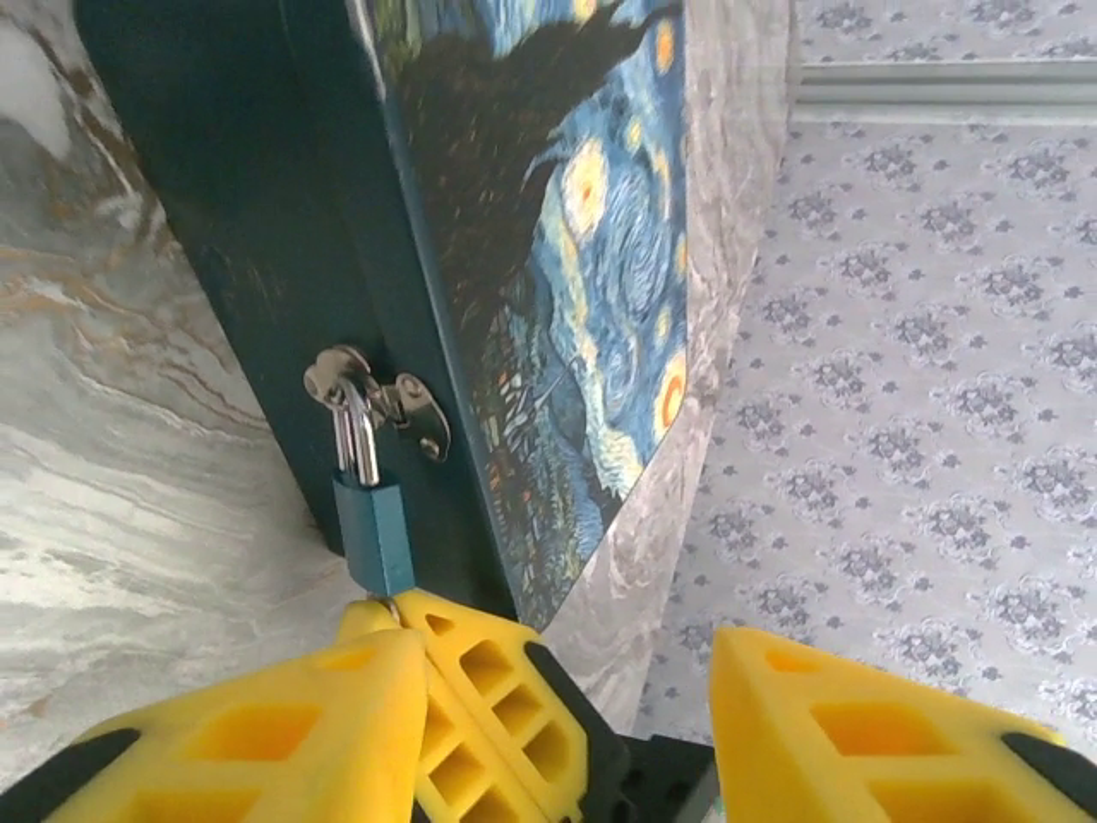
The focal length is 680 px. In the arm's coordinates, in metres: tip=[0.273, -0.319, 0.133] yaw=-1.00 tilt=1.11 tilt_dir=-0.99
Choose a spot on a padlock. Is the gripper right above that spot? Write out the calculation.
Padlock: at (367, 496)
Where the gripper would land: (69, 474)
Offset right in the image ≈ 0.025 m
Offset up in the image ≈ -0.002 m
Image right, in the arm's axes = (cos(yaw), sin(yaw)) = (cos(-1.00), sin(-1.00)) = (0.540, -0.841)
Image up, in the arm's axes = (-sin(yaw), cos(yaw)) = (0.841, 0.540)
Move = offset right × image right + offset up × image up = 0.025 × (0.540, -0.841) + (-0.002) × (0.841, 0.540) = (0.012, -0.022) m
New position = tip + move = (0.273, -0.319) + (0.012, -0.022) = (0.285, -0.341) m
Distance to move = √(0.012² + (-0.022)²) = 0.025 m
Lined up (within 0.02 m)? 0.025 ≥ 0.02, so no
